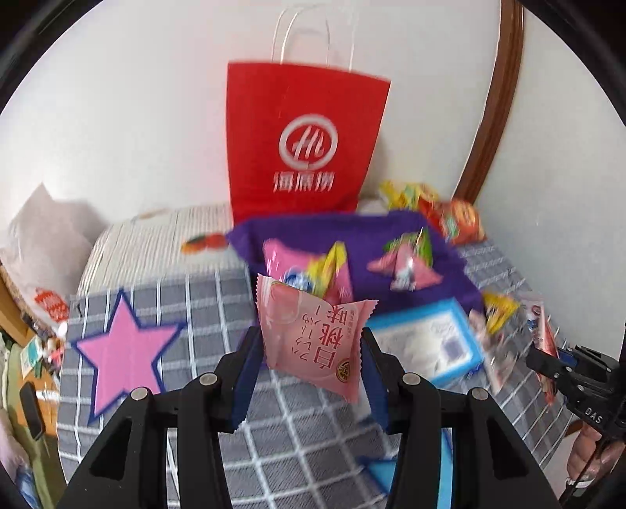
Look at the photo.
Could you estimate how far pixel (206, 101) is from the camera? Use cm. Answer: 29.6cm
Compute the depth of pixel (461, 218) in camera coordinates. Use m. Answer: 0.434m
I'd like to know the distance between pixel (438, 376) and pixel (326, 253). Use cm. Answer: 24.2cm
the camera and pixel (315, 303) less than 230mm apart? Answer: yes
